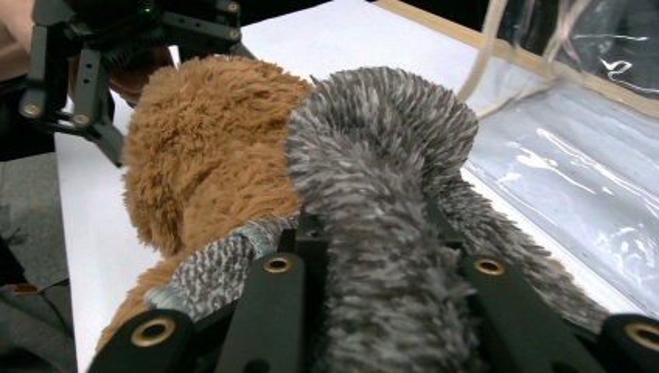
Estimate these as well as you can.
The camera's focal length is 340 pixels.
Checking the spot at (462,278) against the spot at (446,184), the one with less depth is the spot at (462,278).
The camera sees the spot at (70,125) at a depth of 19 cm.
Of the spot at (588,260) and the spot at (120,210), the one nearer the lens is the spot at (588,260).
